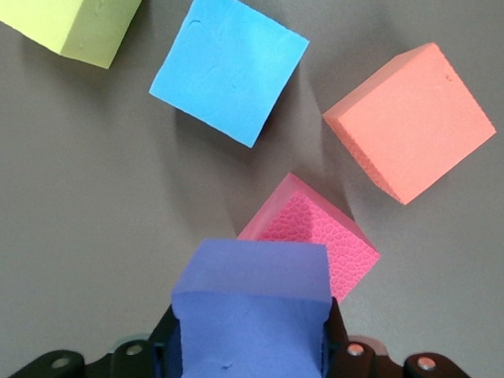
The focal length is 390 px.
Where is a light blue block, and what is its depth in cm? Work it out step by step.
Location: (228, 66)
Edge pixels: (198, 118), (256, 11)
Span in the image = √((256 - 198)² + (118 - 11)²) = 122 px
Physical span ≈ 6.0 cm
Distance = focal length · physical span / span in the image = 390 · 6.0 / 122 = 19.2 cm
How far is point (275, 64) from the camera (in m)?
0.192
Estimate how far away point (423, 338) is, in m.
0.288
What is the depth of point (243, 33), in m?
0.188
